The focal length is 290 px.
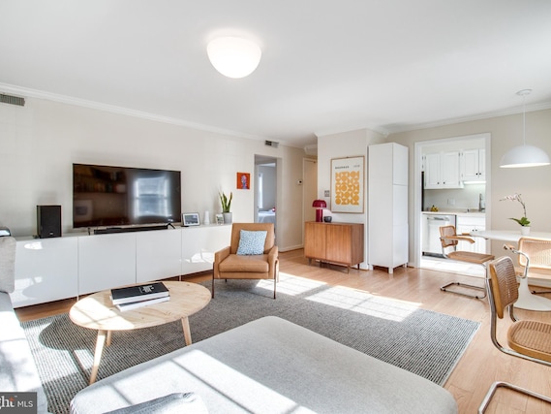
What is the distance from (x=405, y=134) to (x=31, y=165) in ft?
17.6

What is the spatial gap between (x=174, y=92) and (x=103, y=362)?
278 cm

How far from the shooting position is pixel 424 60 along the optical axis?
2.60 m

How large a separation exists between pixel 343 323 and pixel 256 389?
1881 millimetres

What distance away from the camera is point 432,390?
3.58 feet

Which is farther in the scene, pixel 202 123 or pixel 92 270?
pixel 202 123

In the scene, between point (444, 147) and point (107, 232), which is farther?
point (444, 147)

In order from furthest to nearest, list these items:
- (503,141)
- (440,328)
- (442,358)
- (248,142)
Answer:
(248,142) → (503,141) → (440,328) → (442,358)

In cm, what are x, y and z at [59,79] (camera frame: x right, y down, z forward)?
(-223, -132, 307)

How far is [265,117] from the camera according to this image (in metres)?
4.44

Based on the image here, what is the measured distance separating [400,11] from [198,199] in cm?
381

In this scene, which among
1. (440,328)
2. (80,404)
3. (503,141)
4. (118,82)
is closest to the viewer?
(80,404)

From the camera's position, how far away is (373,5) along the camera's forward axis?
6.15ft

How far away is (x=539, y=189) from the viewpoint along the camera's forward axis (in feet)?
12.5

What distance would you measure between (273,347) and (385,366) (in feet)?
1.61

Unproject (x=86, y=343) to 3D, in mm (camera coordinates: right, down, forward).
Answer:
(-1495, 1082, 2354)

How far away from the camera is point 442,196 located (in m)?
6.26

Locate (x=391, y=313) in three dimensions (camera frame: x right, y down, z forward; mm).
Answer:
(1188, 1087, 2982)

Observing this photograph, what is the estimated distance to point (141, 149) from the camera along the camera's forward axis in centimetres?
428

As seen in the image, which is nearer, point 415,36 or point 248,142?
point 415,36

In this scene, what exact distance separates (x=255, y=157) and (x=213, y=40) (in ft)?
13.1

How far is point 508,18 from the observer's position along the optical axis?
1993 mm

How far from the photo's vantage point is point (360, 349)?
2.27 m
